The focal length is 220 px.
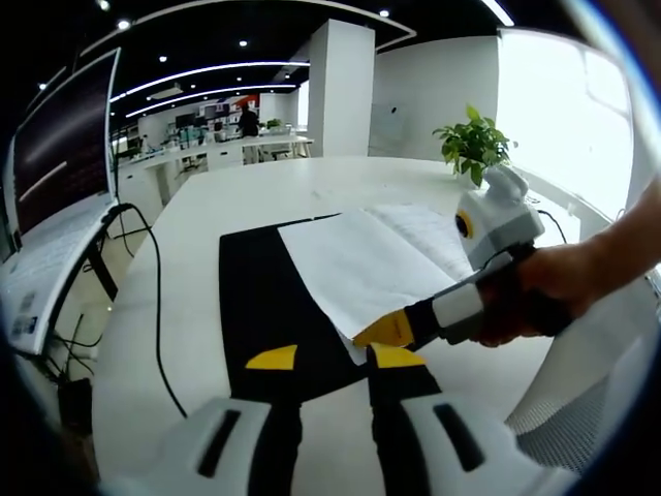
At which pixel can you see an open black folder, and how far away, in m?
(249, 299), 0.248 m

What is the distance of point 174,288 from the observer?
0.247 meters

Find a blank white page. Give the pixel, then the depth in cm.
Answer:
(351,258), 31.9 cm

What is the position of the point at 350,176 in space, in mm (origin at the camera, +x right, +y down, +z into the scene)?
(65, -263, 763)

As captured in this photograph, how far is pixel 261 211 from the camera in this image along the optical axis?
1.533 feet

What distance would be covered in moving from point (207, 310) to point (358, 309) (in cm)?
18.3

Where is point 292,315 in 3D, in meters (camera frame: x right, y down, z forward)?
(-0.044, 0.074, 0.230)

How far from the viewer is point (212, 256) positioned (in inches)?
12.46

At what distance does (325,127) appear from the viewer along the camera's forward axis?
2571 mm

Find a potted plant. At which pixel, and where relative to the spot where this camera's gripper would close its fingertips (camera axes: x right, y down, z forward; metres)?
[476, 151], offset (0.590, -0.458, 0.572)

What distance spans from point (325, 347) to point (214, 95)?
296.99 inches

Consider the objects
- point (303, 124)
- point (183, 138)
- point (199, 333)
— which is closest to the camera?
point (199, 333)

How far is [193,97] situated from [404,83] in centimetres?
593.5

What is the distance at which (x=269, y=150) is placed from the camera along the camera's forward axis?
386.7 cm

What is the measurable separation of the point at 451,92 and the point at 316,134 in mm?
2001

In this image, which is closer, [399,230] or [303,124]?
[399,230]

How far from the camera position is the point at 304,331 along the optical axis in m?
0.213

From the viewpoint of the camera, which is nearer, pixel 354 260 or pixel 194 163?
pixel 354 260

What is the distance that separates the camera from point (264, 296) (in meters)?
0.253

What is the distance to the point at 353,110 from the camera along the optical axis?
2577 millimetres
